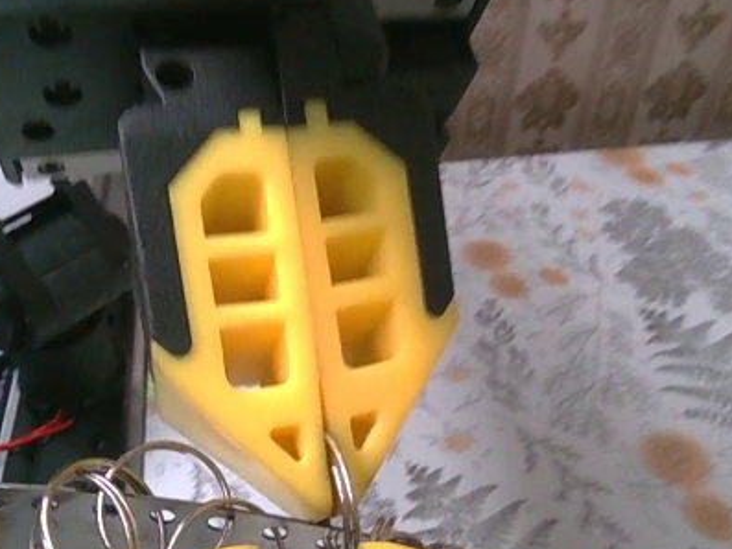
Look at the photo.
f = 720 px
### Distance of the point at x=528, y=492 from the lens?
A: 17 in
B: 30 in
A

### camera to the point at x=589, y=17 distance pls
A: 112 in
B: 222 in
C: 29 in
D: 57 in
C

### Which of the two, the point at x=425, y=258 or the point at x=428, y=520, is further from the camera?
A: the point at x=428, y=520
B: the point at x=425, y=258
A

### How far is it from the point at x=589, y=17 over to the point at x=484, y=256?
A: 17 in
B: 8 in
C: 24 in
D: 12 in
D

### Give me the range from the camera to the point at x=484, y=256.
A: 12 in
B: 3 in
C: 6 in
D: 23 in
D

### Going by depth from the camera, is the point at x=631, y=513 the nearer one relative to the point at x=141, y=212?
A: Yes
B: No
B

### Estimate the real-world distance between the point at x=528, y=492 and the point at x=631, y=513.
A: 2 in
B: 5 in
A

